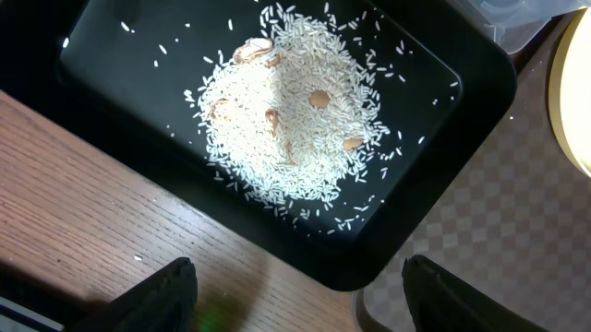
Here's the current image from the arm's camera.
offset from gripper axis to the black tray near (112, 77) = 12.7 cm to the left; 3.8 cm up
